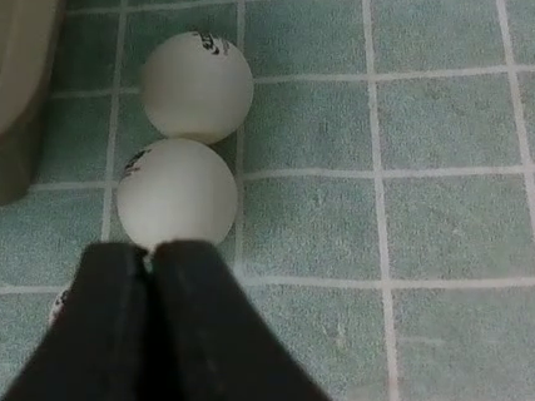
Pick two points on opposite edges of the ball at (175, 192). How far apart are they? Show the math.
Real size ≈ 4.1 cm
Endpoints: (114, 197), (237, 188)
Apparent size = √((237 − 114)² + (197 − 188)²) = 123 px
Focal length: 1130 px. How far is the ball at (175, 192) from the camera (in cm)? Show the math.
Depth = focal length × real size / apparent size = 1130 × 4.1 / 123 = 37.7 cm
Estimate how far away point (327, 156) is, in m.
0.400
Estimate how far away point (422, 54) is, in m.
0.416
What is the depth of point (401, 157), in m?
0.395
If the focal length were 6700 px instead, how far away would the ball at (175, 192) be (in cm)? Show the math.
Depth = focal length × real size / apparent size = 6700 × 4.1 / 123 = 223.3 cm
